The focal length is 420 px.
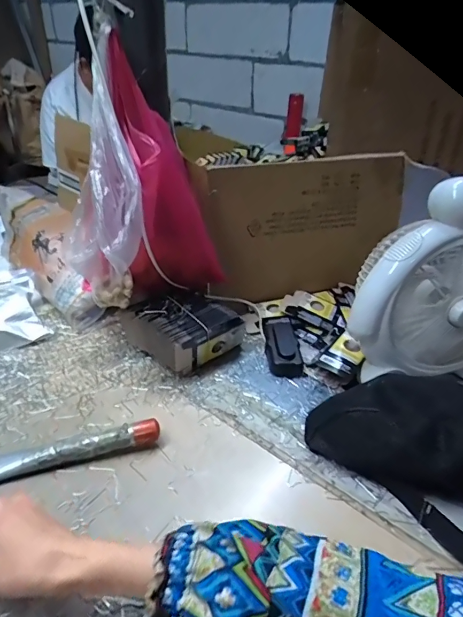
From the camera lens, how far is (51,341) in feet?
2.183

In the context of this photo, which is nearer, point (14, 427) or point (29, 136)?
point (14, 427)

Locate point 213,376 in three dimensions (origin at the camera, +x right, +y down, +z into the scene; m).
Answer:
(-0.026, 0.097, 0.595)

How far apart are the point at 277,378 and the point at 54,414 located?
1.005 ft

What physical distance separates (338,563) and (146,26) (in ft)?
1.915

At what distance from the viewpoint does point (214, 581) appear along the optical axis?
0.287m

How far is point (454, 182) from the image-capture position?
0.465 metres

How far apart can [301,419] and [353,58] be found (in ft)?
3.021

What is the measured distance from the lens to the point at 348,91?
43.29 inches

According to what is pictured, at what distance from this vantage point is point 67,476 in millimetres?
465

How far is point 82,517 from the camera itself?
0.430 metres

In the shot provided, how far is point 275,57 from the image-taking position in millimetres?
1770

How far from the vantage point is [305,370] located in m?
0.614

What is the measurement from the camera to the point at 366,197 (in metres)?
0.723

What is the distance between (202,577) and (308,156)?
1148mm

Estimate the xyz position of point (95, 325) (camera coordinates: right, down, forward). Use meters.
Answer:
(-0.229, 0.029, 0.697)

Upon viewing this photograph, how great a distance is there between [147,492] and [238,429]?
131 millimetres

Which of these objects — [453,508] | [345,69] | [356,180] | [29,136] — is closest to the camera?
[453,508]

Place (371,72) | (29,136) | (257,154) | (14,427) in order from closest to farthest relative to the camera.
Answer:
1. (14,427)
2. (371,72)
3. (257,154)
4. (29,136)

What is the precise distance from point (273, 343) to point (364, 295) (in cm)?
17.2

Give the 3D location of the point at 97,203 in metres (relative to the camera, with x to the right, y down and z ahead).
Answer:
(-0.159, -0.125, 0.492)

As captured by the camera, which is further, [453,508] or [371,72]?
[371,72]

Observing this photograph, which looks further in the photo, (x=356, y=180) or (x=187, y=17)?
(x=187, y=17)
